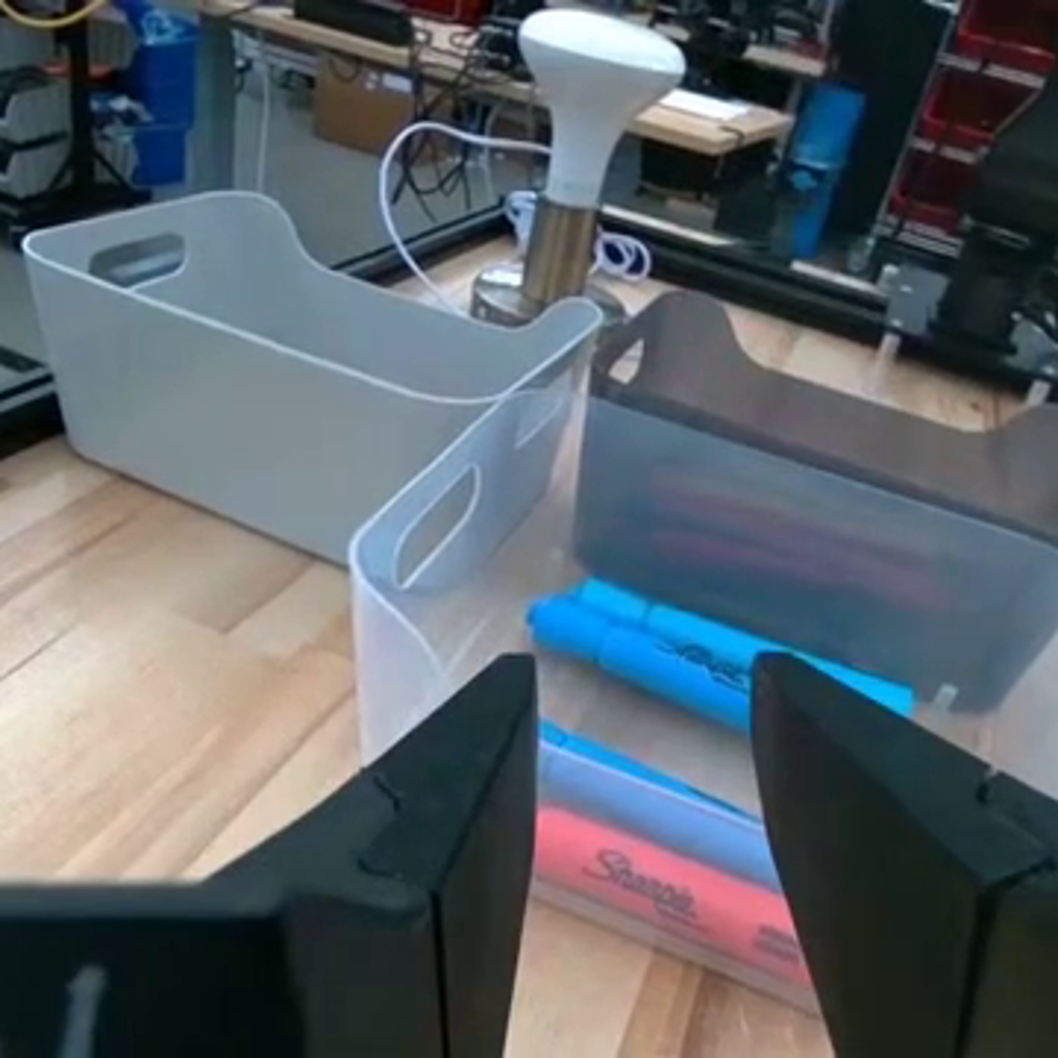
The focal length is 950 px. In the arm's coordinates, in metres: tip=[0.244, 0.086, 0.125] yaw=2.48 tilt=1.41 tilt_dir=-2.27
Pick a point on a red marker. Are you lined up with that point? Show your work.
Red marker: pixel (633, 856)
Going straight down, the gripper lands: below the image
Error right in the image ≈ 0.030 m
Error up in the image ≈ 0.083 m
Image right, in the arm's axes = (cos(yaw), sin(yaw)) = (cos(2.48), sin(2.48)) = (-0.789, 0.614)
Image up, in the arm's axes = (-sin(yaw), cos(yaw)) = (-0.614, -0.789)
Move = error right × image right + error up × image up = 0.030 × (-0.789, 0.614) + 0.083 × (-0.614, -0.789) = (-0.075, -0.047) m
Target = tip + move = (0.244, 0.086) + (-0.075, -0.047) = (0.169, 0.039) m
Length of the move = √((-0.075)² + (-0.047)²) = 0.089 m
Lined up (within 0.02 m)? 0.089 ≥ 0.02, so no
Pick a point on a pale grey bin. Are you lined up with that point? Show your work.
Pale grey bin: pixel (268, 354)
Going straight down, the gripper lands: below the image
Error right in the image ≈ -0.099 m
Error up in the image ≈ 0.210 m
Image right, in the arm's axes = (cos(yaw), sin(yaw)) = (cos(2.48), sin(2.48)) = (-0.789, 0.614)
Image up, in the arm's axes = (-sin(yaw), cos(yaw)) = (-0.614, -0.789)
Move = error right × image right + error up × image up = -0.099 × (-0.789, 0.614) + 0.210 × (-0.614, -0.789) = (-0.051, -0.226) m
Target = tip + move = (0.244, 0.086) + (-0.051, -0.226) = (0.193, -0.140) m
Length of the move = √((-0.051)² + (-0.226)²) = 0.232 m
Lined up (within 0.02 m)? 0.232 ≥ 0.02, so no
